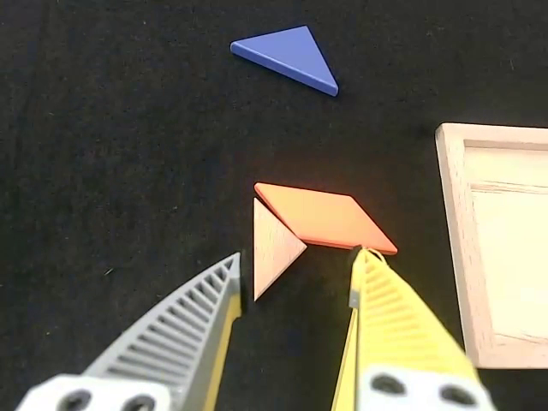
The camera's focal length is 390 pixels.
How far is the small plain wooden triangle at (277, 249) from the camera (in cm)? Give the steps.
True size ~ 2.3 cm
Edges: (253, 249), (304, 249)
Size in the image = 304 - 253 = 51 px
Distance = focal length * true size / size in the image = 390 * 2.3 / 51 = 17.6 cm
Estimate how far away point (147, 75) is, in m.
0.21
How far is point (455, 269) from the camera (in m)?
0.19
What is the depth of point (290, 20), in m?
0.24
